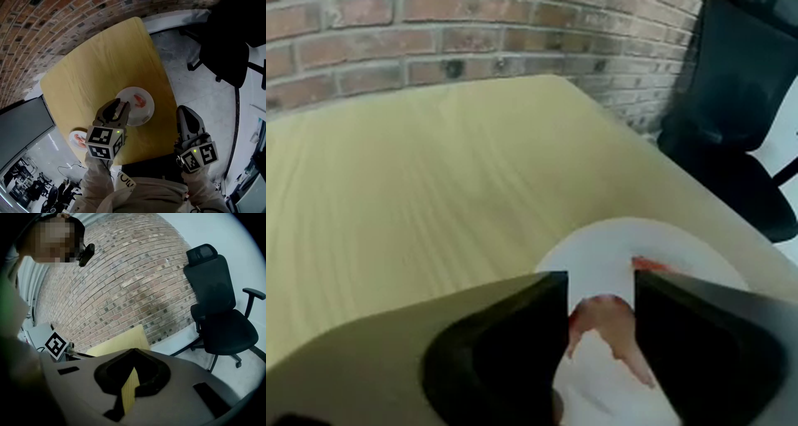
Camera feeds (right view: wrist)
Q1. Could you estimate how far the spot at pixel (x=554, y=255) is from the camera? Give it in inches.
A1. 6.1

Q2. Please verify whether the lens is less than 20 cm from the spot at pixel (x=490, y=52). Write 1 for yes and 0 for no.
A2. 0

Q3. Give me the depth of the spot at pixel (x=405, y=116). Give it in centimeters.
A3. 24.1

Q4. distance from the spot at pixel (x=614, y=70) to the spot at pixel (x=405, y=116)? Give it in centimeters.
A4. 60.6

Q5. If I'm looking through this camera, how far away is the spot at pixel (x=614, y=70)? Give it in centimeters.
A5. 61.2

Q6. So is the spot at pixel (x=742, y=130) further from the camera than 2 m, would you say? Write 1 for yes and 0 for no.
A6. 0

